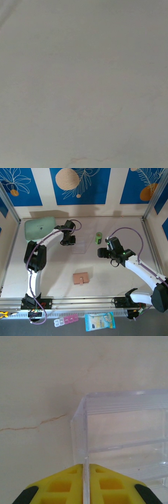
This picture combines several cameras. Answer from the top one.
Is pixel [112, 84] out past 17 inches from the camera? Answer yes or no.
no
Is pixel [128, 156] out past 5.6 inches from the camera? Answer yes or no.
yes
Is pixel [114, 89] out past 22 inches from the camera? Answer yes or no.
no
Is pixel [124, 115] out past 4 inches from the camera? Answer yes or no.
yes
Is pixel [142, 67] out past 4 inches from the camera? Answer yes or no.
yes
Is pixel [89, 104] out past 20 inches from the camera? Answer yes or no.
no
